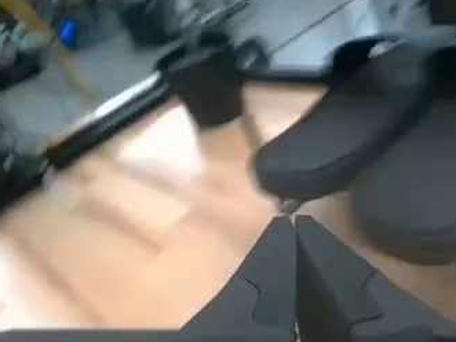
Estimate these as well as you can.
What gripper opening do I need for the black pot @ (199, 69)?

0.086 m

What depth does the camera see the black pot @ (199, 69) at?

0.549 m

